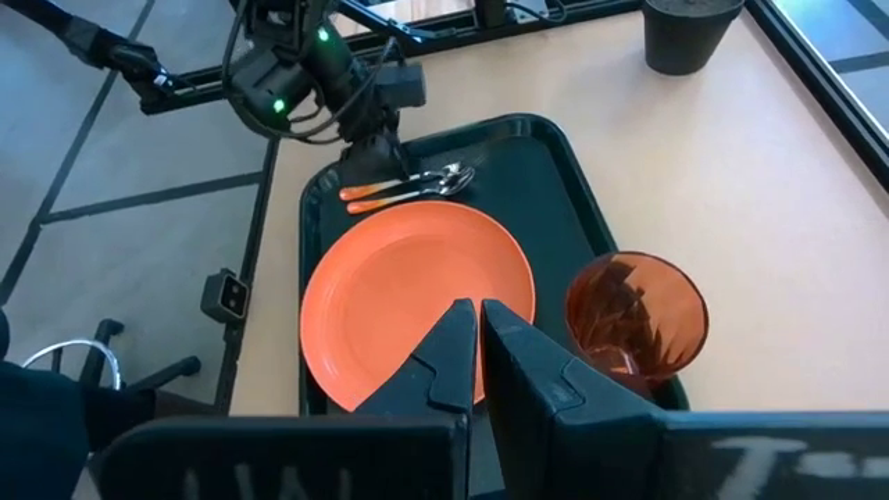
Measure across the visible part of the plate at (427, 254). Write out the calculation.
Actual size ≈ 25.2 cm
Opposite edges: (301, 343), (513, 237)
Size in pixels = √((513 - 301)² + (343 - 237)²) = 237 px
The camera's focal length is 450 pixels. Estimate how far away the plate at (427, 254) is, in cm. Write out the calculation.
Distance from the camera = focal length × actual size / size in pixels = 450 × 25.2 / 237 = 47.8 cm
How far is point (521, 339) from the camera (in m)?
0.081
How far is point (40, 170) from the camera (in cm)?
208.6
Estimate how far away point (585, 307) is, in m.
0.374
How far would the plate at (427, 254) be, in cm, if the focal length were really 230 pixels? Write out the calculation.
Distance from the camera = focal length × actual size / size in pixels = 230 × 25.2 / 237 = 24.5 cm
